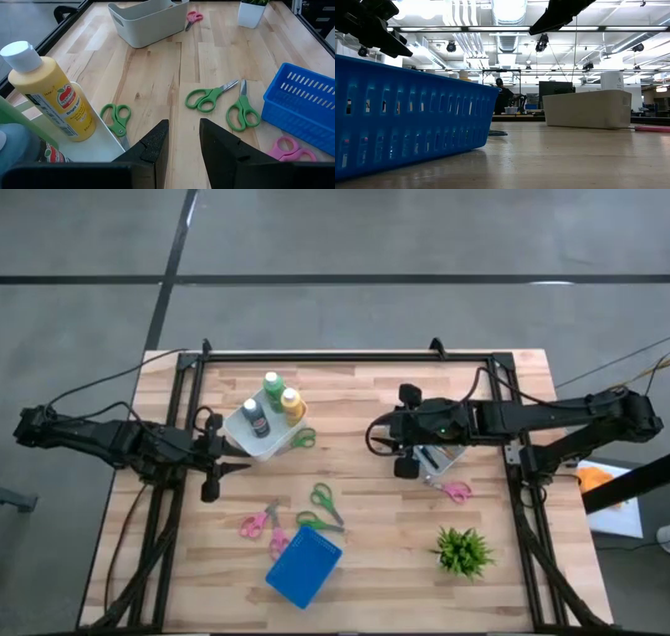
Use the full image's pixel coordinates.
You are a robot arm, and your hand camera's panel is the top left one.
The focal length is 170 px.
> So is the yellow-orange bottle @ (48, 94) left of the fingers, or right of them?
left
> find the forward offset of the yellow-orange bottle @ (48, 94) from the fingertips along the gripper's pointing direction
0.083 m
